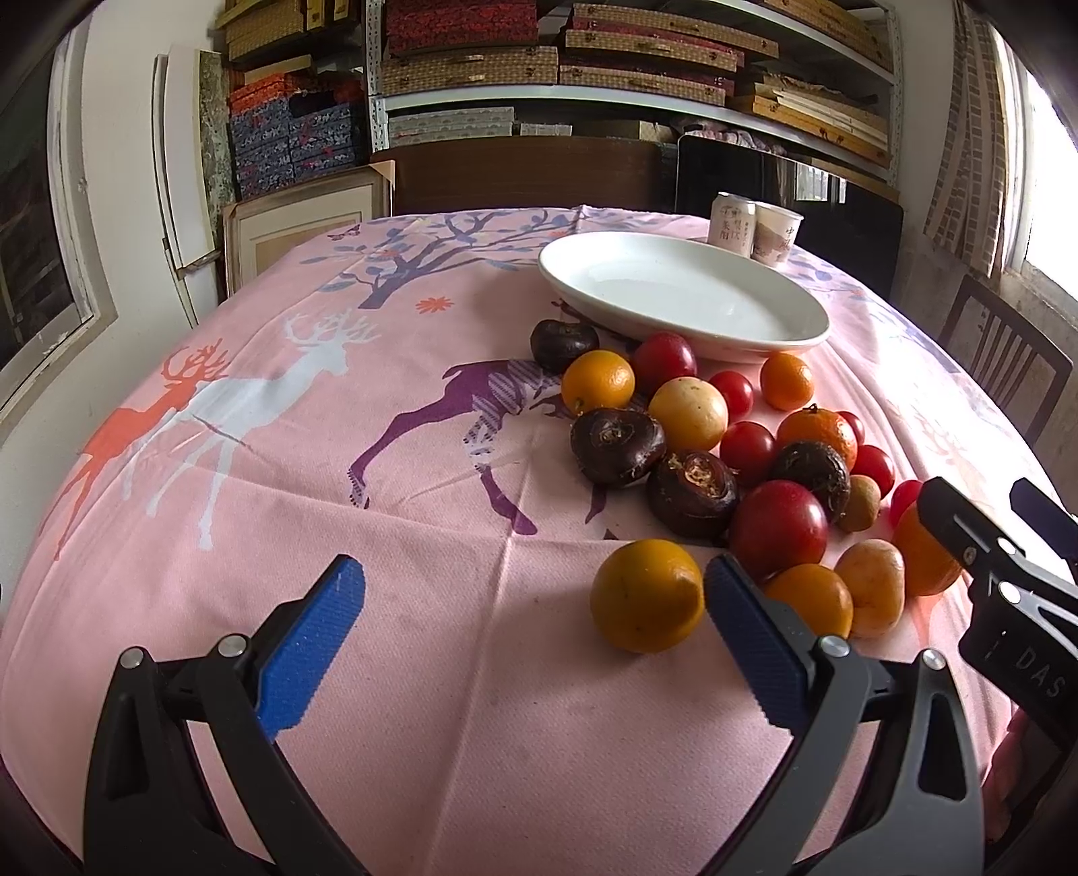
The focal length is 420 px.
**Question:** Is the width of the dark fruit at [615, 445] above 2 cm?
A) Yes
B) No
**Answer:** A

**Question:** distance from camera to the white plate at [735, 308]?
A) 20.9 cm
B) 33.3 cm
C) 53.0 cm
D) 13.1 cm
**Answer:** B

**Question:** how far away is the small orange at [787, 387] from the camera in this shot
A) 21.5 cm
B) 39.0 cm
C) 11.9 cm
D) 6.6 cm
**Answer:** A

